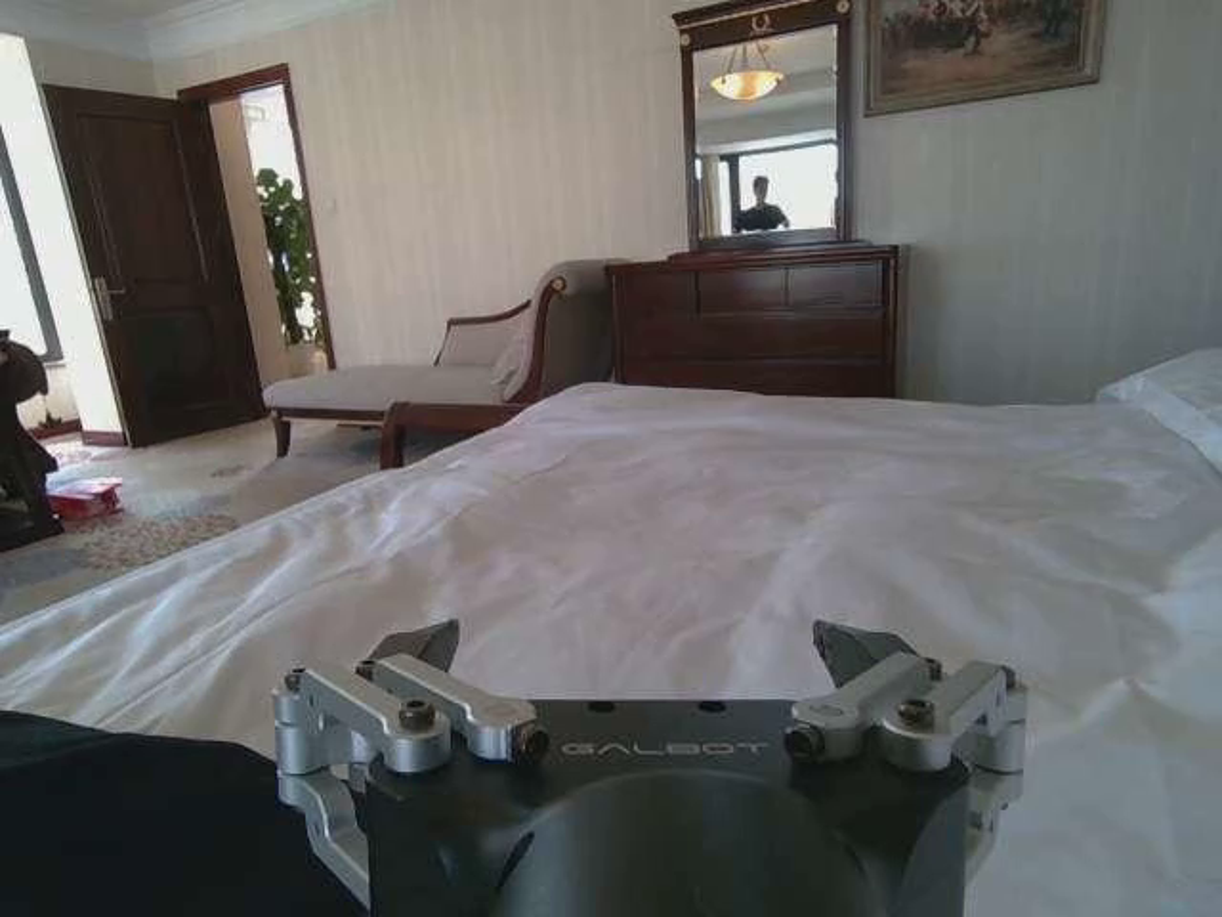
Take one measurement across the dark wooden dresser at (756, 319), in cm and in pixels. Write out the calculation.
Physical size ≈ 112.0 cm
Opposite edges: (615, 319), (898, 319)
Apparent size = 898 - 615 = 283 px
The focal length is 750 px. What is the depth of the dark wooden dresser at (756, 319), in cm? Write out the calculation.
Depth = focal length · physical size / apparent size = 750 · 112.0 / 283 = 296.8 cm
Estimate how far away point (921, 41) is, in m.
2.82
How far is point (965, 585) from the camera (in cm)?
60.6
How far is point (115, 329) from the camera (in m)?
4.32
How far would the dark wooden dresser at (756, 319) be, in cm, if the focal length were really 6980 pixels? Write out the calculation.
Depth = focal length · physical size / apparent size = 6980 · 112.0 / 283 = 2762.4 cm
